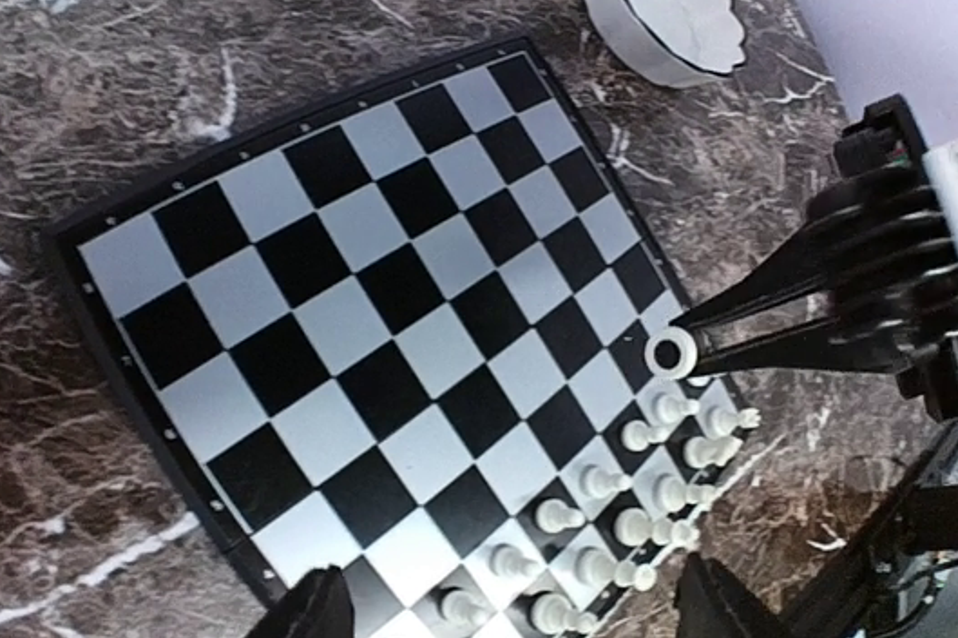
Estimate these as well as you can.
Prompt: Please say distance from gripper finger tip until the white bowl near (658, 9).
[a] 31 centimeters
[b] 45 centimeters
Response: [b]

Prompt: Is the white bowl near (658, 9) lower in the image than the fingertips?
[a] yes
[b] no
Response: [b]

